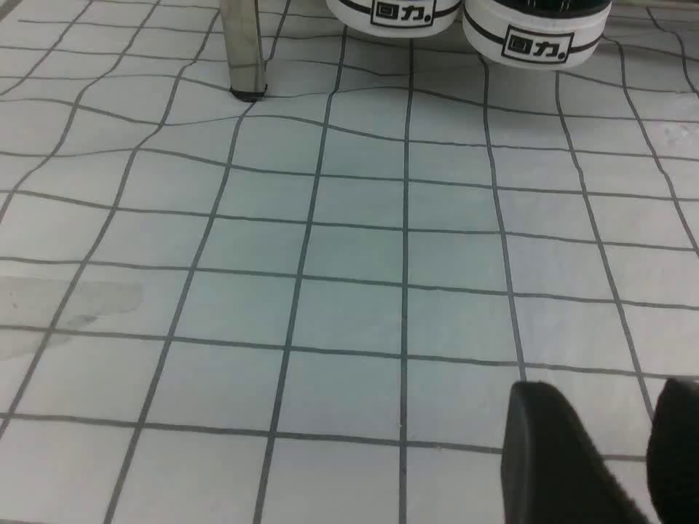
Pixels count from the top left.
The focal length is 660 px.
Input: What's the camera's distance to the shelf leg at x=244, y=50? Use a full sentence.
Output: The distance from the camera to the shelf leg at x=244, y=50 is 39.1 cm.
Input: How far is it from the spot at pixel x=170, y=28 over to the shelf leg at x=244, y=50? Use a full sentence.
Output: The distance of the spot at pixel x=170, y=28 from the shelf leg at x=244, y=50 is about 11.4 cm.
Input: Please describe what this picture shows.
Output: The picture shows a pale floor or sheet marked with a dark grid, with a metal leg and parts of two white shoe-like items bearing black-framed labels at the top, and dark gripper fingers at the lower right.
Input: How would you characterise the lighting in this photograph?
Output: The lighting is soft and somewhat uneven, with the corners appearing greyer than the pale, slightly greenish centre.
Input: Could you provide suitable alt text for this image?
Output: A pale surface with dark, wavy grid lines, seen from a gripper-mounted camera.
